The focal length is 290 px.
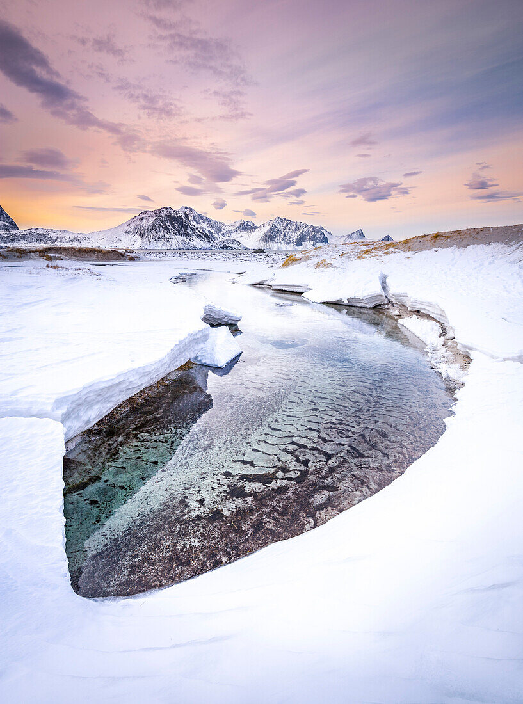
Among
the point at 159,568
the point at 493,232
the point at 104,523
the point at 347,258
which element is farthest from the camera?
the point at 347,258

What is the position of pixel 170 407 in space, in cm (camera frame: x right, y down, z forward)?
(-203, 124, 652)

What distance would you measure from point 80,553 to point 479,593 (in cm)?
384

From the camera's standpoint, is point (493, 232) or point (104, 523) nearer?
point (104, 523)

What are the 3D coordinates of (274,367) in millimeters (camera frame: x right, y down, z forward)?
(386, 453, 8789)

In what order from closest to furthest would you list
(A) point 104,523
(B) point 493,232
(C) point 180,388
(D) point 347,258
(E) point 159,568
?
(E) point 159,568 → (A) point 104,523 → (C) point 180,388 → (B) point 493,232 → (D) point 347,258

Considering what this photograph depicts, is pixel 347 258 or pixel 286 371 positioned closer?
pixel 286 371

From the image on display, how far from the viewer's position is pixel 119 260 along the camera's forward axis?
58.5 meters

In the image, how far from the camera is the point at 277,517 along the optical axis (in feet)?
12.4

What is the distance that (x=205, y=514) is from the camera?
151 inches

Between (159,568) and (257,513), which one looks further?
(257,513)

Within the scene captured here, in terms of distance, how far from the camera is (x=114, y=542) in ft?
11.4

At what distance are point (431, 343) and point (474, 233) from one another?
821 inches

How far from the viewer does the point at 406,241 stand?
100 feet

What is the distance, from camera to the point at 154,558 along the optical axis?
130 inches

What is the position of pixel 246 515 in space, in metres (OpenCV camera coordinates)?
(-0.19, 2.14, 3.83)

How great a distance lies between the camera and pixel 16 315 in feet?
23.3

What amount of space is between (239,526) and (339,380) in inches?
199

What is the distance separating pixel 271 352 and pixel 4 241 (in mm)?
103124

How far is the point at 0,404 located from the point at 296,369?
21.5 ft

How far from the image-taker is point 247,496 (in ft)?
13.5

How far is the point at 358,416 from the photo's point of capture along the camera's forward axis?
20.1ft

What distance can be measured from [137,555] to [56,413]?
207 centimetres
